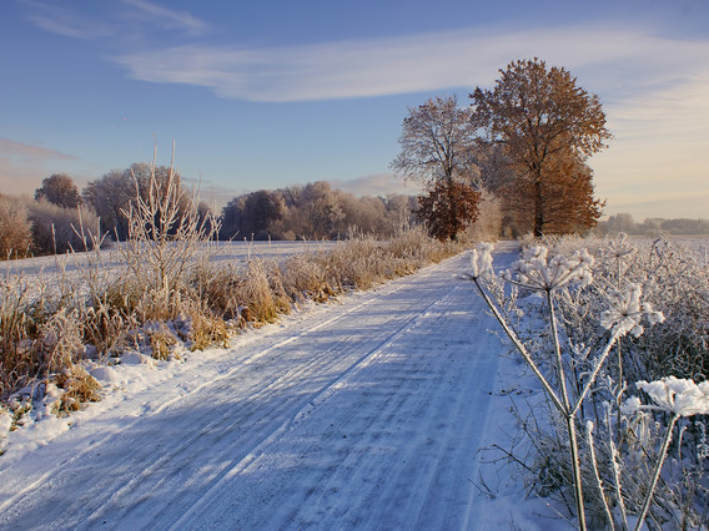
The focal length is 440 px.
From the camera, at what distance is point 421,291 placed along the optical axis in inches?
396

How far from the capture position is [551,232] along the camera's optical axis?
21175 millimetres

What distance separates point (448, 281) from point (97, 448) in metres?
9.37

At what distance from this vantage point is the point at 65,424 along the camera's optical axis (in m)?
3.59

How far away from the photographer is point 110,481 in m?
2.86

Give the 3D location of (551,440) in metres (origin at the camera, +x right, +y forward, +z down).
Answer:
(1.19, 2.68, 1.06)

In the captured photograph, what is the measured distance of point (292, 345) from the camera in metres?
5.81

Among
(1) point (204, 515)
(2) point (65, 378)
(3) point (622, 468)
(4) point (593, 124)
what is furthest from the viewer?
(4) point (593, 124)

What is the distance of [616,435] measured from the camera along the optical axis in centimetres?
271

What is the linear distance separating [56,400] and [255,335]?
280 centimetres

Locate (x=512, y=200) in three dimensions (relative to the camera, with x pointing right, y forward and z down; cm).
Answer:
(834, 2338, -346)

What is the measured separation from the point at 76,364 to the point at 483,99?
21.6 meters

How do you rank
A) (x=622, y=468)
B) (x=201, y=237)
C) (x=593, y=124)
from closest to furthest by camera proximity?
(x=622, y=468), (x=201, y=237), (x=593, y=124)

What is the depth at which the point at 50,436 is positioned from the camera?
3422mm

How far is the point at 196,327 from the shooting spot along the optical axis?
562 cm

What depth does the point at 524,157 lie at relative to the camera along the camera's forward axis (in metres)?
20.5

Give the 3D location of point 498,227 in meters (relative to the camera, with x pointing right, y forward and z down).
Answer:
(12.95, 39.77, -3.43)

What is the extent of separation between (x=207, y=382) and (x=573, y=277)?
4.10 meters

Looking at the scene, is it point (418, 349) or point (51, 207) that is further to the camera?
point (51, 207)

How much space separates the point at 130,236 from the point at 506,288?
7899 mm

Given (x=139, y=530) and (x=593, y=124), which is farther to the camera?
(x=593, y=124)

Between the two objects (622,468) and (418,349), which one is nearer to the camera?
(622,468)

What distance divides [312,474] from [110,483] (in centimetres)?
133
